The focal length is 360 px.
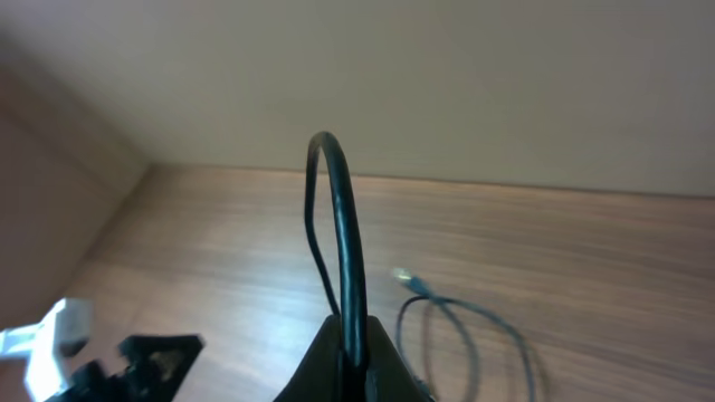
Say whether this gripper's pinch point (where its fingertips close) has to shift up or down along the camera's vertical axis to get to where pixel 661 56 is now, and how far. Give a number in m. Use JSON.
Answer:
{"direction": "up", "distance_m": 0.171}

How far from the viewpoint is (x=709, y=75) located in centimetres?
34.2

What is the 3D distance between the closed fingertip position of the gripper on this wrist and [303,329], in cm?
49.1

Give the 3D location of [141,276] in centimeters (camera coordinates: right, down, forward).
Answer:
(-43.0, 15.5, 72.7)

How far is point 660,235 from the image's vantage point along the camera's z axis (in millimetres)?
465

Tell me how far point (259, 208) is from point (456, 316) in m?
0.428

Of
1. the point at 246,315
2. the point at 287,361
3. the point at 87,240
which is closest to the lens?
the point at 287,361

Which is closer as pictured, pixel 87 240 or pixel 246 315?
pixel 246 315

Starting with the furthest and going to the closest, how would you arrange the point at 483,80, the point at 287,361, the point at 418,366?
the point at 287,361 > the point at 418,366 > the point at 483,80

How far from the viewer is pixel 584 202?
1.708ft

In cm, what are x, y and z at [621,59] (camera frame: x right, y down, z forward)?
(26.5, -13.9, 35.4)

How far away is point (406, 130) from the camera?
0.547 metres

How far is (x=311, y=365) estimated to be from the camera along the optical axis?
66 millimetres

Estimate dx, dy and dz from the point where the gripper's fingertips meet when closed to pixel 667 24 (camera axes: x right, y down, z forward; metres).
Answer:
(0.276, -0.190, 0.221)

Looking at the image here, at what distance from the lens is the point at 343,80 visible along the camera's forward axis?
0.501m

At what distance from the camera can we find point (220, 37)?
19.75 inches

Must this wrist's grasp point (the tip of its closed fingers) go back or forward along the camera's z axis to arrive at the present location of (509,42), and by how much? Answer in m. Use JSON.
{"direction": "forward", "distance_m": 0.282}

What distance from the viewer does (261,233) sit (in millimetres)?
686

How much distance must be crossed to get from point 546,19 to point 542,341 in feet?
1.194

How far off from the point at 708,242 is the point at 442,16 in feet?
1.406

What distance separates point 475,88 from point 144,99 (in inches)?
24.45

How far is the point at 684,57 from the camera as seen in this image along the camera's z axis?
33.5 cm

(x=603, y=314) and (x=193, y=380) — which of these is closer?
(x=603, y=314)

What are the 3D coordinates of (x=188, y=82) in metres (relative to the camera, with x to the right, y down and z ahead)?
(-0.281, -0.201, 0.612)

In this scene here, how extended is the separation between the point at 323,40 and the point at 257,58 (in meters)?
0.117

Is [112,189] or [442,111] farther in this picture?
[112,189]

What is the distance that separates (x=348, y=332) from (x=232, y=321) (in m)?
0.586
